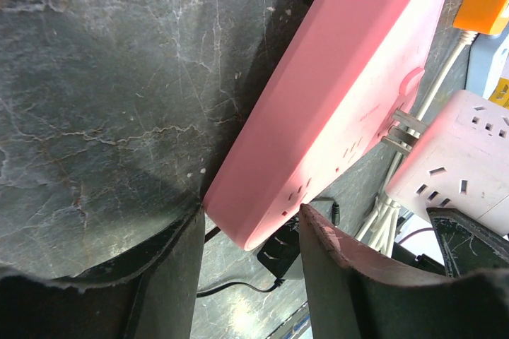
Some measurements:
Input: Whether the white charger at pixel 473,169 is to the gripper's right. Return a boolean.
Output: true
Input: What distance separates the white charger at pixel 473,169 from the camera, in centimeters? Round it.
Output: Depth: 14 cm.
